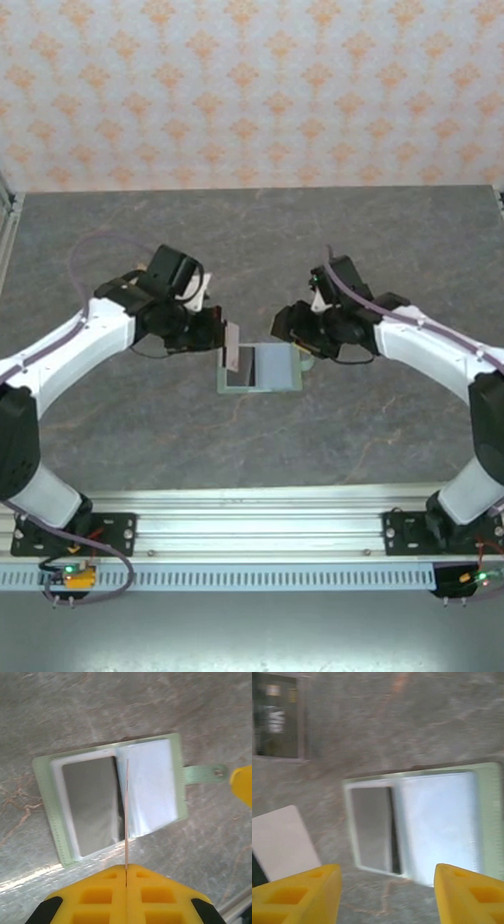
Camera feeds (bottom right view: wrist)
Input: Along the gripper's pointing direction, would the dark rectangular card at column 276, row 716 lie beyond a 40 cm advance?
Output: No.
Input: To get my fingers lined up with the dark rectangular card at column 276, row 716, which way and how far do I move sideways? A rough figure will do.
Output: 13 cm to the left.
